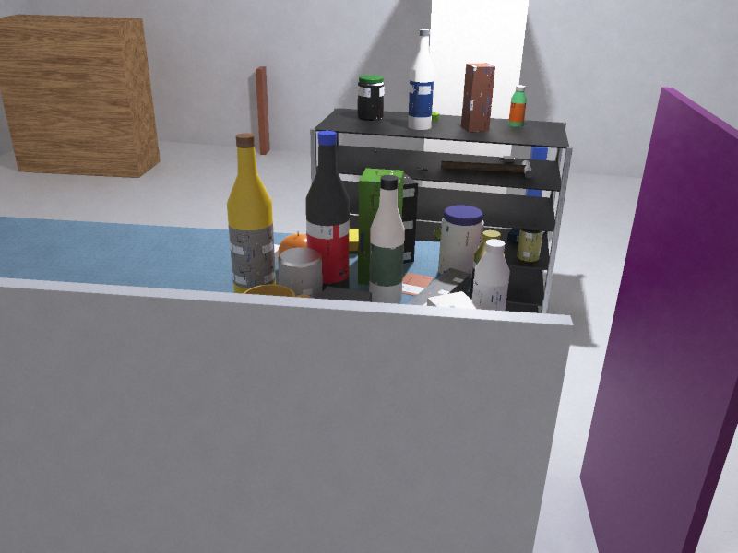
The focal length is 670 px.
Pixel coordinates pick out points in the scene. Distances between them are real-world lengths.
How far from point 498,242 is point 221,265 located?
1.868 feet

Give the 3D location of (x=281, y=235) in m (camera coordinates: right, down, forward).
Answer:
(-0.193, -0.091, 1.487)

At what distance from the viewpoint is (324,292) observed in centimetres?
112.9

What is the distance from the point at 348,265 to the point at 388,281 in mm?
82

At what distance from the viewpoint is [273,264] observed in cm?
118.5

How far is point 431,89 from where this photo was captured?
6.967ft

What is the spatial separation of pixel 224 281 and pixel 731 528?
1.311 meters

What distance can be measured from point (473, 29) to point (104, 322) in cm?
203.6

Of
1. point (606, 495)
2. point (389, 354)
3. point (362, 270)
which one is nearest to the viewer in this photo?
point (389, 354)

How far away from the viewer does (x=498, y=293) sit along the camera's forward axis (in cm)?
108.7

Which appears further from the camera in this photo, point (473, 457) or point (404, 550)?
point (404, 550)

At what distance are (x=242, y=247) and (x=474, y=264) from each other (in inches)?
16.08

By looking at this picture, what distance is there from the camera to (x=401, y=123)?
2.245 meters

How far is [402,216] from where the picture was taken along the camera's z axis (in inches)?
52.00

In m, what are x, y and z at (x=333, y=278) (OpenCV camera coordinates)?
(-0.063, 0.004, 1.195)

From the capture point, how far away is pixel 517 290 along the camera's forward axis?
235.0cm

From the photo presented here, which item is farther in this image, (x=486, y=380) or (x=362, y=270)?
(x=362, y=270)

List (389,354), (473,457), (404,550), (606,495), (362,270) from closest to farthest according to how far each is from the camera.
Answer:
1. (389,354)
2. (473,457)
3. (404,550)
4. (362,270)
5. (606,495)

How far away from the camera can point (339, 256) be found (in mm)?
1182

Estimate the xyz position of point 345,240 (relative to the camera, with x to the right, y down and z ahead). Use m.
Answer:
(-0.041, -0.064, 1.178)

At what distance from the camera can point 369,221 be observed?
4.013ft

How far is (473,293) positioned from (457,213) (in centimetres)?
21.4
